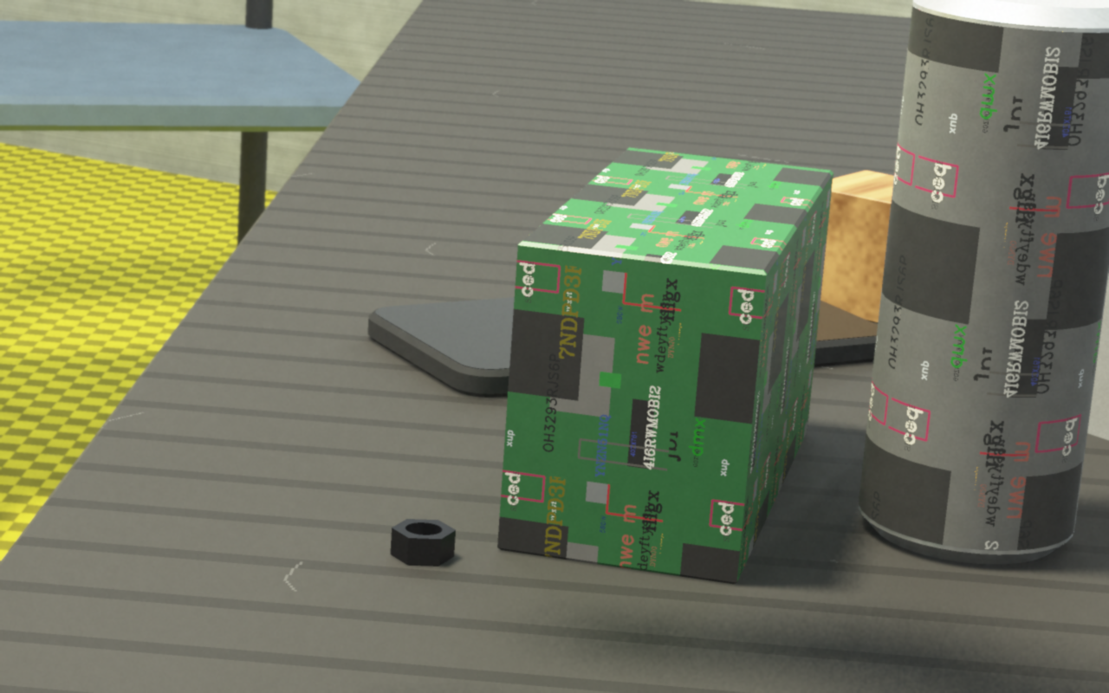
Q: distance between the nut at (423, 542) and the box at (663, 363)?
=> around 6.8 cm
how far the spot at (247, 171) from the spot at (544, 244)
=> around 206.9 cm
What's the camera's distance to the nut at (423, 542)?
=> around 57.2 cm
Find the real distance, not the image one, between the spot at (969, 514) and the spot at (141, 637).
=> around 19.9 cm
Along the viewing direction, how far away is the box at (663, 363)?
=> around 56.6 cm
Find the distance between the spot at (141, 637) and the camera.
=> around 52.2 cm
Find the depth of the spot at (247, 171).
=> around 260.5 cm
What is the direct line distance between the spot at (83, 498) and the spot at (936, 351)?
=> around 20.6 cm
